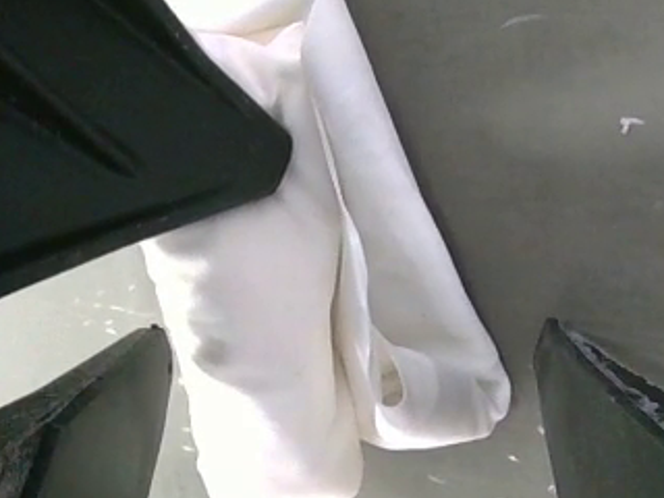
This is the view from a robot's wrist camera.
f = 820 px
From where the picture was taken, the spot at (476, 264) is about 15.3 cm away.
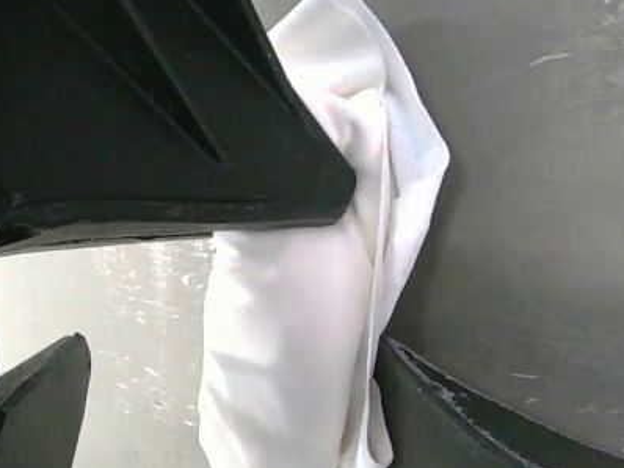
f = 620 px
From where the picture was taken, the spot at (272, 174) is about 11.6 cm away.
